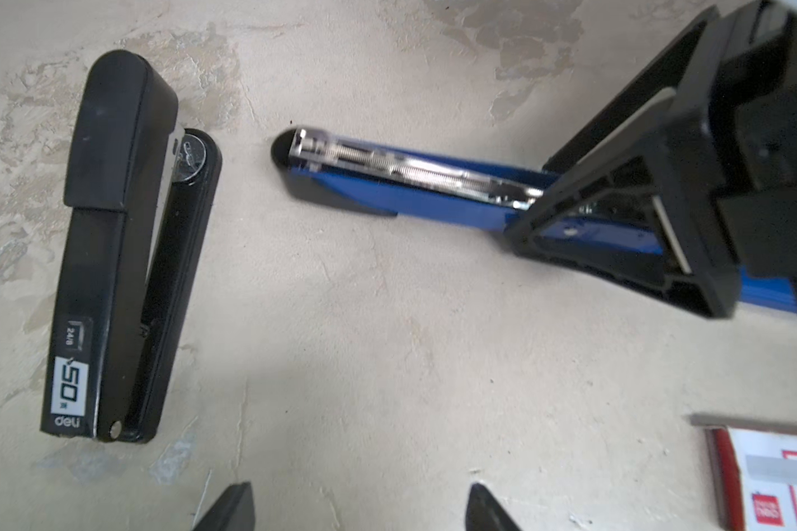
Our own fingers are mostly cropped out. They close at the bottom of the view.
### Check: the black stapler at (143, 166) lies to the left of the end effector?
yes

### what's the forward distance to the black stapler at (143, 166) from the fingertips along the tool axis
about 98 millimeters

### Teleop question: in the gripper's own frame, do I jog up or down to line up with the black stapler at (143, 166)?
up

